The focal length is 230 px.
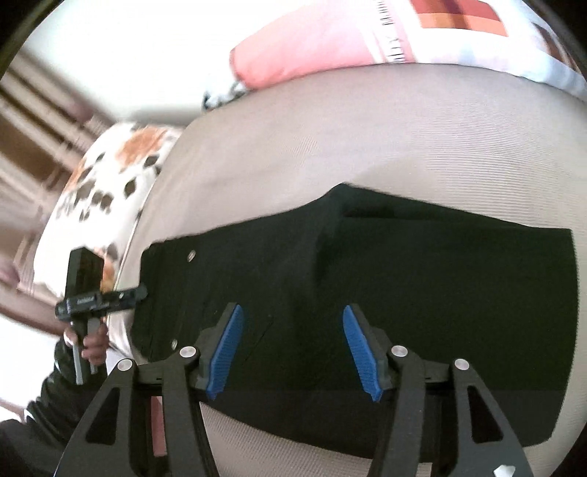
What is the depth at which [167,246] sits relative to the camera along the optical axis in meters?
0.280

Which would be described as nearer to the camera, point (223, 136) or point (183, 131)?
point (223, 136)

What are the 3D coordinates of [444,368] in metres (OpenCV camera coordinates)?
(0.060, 0.047, 0.065)

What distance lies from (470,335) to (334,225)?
152 mm

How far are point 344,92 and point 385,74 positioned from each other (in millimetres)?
88

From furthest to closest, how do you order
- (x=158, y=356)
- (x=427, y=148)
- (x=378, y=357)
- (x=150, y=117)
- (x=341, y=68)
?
(x=150, y=117), (x=341, y=68), (x=158, y=356), (x=427, y=148), (x=378, y=357)

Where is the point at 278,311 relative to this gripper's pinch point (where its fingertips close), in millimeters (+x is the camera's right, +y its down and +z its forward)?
(-14, 21, 75)

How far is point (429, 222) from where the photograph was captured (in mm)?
168

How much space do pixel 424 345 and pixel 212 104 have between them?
66.4 centimetres

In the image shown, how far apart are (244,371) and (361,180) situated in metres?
0.227

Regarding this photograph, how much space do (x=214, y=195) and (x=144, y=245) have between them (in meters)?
0.210

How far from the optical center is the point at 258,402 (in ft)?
0.580

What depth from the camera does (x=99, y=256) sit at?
29.4 centimetres

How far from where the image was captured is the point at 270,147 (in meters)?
0.312

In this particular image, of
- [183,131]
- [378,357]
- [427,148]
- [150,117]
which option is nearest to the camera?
[378,357]

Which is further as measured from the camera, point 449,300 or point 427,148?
point 427,148

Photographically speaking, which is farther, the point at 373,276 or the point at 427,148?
the point at 427,148

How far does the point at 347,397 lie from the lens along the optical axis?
0.488ft

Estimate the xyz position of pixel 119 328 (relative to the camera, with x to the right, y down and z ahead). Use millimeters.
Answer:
(-362, 165, 352)

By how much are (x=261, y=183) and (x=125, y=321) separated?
1.218 ft

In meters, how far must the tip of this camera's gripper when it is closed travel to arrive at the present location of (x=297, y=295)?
0.073

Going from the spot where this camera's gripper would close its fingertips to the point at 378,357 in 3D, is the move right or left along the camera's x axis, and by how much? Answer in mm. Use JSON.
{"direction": "right", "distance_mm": 32}

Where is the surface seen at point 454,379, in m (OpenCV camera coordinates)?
(0.058, 0.046, 0.055)

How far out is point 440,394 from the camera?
0.059 metres

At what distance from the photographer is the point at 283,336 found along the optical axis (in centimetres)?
19.3

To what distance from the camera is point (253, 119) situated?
375mm

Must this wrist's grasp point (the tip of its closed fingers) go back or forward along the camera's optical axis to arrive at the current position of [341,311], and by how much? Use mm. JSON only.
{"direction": "forward", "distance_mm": 50}
